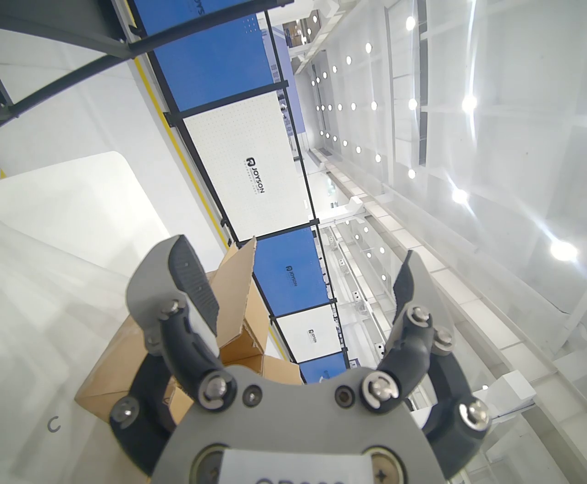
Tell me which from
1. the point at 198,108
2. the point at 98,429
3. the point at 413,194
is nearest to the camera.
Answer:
the point at 98,429

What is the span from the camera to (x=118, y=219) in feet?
1.418

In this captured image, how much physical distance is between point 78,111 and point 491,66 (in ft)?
29.235

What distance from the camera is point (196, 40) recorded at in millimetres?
1722

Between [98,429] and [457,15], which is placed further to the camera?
[457,15]

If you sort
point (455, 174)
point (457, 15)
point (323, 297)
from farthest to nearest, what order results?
point (455, 174) → point (457, 15) → point (323, 297)

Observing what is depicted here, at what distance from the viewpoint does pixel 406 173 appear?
9716mm

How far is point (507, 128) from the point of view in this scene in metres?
5.784

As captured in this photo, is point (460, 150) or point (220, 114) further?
point (460, 150)

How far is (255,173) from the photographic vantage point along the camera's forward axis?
7.799 ft

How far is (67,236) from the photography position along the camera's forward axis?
32.4 centimetres

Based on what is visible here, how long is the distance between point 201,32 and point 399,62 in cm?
955.2

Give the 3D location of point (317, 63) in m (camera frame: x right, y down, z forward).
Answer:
(0.946, -9.825, 11.697)

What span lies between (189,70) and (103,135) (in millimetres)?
1072

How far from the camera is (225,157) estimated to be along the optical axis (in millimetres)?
2255

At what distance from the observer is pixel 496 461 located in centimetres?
599.1

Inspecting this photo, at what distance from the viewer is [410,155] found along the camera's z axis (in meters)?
9.232

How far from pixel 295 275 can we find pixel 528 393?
7.445 m

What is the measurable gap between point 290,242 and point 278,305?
3.928 feet

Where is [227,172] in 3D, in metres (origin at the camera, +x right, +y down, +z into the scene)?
(-0.770, -0.754, 2.335)

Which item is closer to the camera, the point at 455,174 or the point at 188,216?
the point at 188,216

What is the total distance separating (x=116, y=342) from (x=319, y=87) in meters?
14.507

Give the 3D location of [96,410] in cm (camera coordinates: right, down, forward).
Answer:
(-28.4, 23.6, 28.0)
